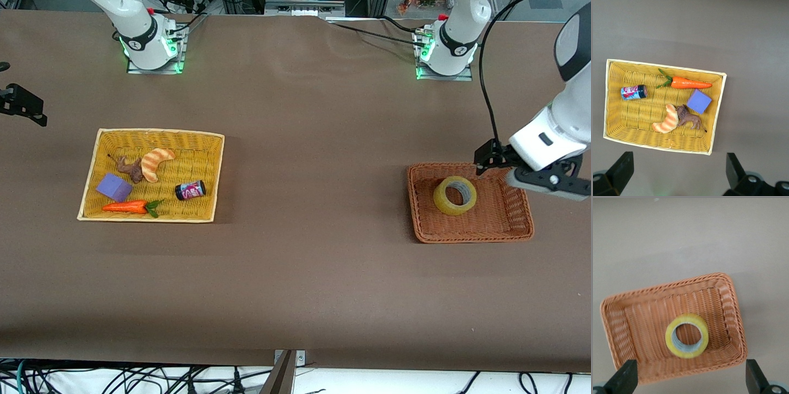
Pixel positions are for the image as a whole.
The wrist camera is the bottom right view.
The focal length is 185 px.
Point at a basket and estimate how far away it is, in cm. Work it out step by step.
Location: (622, 325)
Edges: (609, 344), (740, 316)
Size in the image = sqrt((740 - 609)^2 + (344 - 316)^2) = 134 px
Actual size ≈ 34.2 cm
Depth = focal length * actual size / size in the image = 185 * 34.2 / 134 = 47.2 cm
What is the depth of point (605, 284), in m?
0.516
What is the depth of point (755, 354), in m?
0.529
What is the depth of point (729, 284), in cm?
45.6
